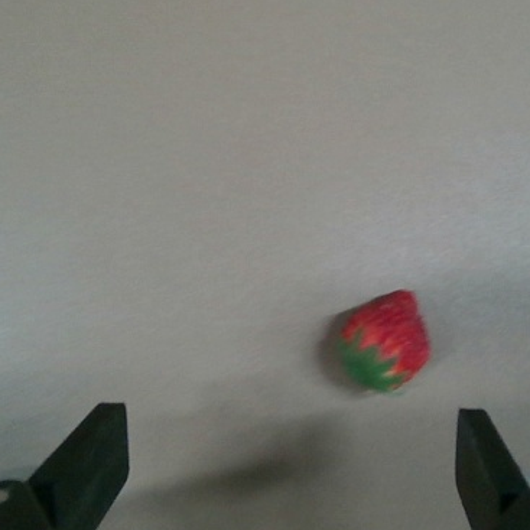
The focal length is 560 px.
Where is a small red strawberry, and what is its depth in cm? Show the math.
Location: (386, 341)
Endpoints: (370, 302), (398, 387)
Apparent size = √((398 − 370)² + (387 − 302)²) = 89 px
Physical size ≈ 3.0 cm
Distance = focal length × physical size / apparent size = 560 × 3.0 / 89 = 18.9 cm
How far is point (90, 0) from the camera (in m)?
0.217
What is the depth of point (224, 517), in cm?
19.3
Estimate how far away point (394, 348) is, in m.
0.183
